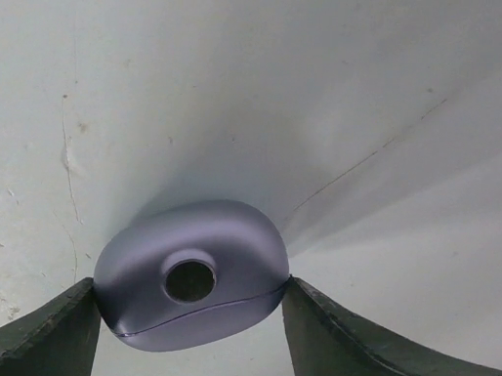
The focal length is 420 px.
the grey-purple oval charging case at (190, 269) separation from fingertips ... 1.9 cm
